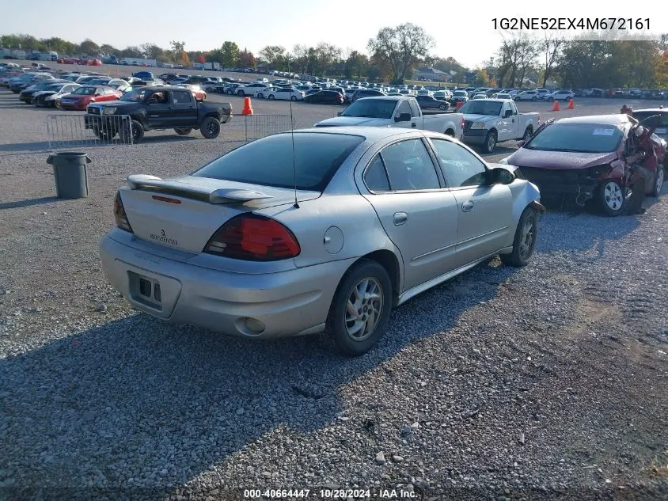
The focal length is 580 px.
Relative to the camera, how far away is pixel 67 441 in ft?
10.6

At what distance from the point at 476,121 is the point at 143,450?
1688cm

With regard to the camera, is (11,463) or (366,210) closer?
(11,463)

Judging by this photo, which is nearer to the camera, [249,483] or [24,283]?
[249,483]

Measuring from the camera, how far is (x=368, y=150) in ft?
15.1

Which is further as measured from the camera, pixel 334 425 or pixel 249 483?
pixel 334 425

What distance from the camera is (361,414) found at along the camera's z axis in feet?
11.9

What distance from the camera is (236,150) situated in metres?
5.13

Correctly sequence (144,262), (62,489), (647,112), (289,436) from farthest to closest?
(647,112) > (144,262) > (289,436) > (62,489)

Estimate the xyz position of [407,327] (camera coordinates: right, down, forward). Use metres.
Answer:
(0.63, 0.66, 4.98)

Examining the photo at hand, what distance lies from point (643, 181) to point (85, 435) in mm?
10013

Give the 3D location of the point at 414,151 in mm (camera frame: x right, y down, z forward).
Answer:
(703, -866, 5105)

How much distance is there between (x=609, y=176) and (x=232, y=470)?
8.73 m

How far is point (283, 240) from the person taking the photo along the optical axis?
12.0 ft

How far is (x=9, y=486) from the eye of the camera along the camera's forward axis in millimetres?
2863

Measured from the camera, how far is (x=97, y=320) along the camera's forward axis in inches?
192

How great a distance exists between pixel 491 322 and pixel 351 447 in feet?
7.56

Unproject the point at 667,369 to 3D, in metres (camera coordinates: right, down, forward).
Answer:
(2.50, 0.89, 4.37)

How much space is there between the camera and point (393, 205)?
14.8ft

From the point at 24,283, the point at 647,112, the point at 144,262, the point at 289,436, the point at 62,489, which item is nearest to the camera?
the point at 62,489

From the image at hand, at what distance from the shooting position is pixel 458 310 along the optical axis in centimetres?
539

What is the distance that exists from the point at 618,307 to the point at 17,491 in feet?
16.9

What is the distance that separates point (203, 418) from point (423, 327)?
7.09 feet
